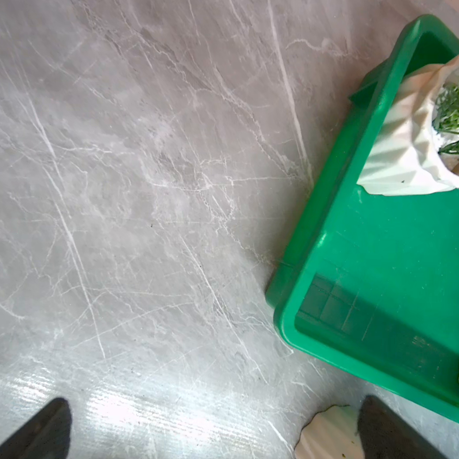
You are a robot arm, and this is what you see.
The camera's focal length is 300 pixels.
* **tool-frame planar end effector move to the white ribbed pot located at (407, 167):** Right by 14.2 cm and up by 3.6 cm.
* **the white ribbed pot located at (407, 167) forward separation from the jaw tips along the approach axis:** 16.0 cm.
